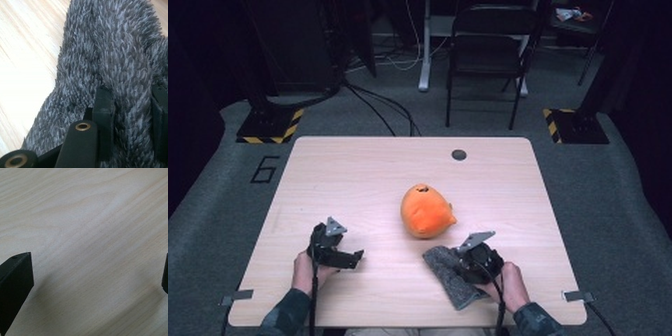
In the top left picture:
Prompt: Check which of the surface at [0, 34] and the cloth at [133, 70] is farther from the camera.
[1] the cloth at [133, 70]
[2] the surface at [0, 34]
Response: 2

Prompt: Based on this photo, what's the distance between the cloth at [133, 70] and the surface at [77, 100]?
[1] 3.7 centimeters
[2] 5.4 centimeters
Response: 1

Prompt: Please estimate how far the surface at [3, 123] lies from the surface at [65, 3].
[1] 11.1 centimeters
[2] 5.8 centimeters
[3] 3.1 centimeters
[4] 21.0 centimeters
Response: 1

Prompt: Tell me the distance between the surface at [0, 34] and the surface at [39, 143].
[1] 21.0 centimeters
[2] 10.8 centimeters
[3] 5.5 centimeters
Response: 2

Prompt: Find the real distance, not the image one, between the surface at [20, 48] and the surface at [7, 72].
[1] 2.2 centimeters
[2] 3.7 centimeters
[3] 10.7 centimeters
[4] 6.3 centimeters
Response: 1

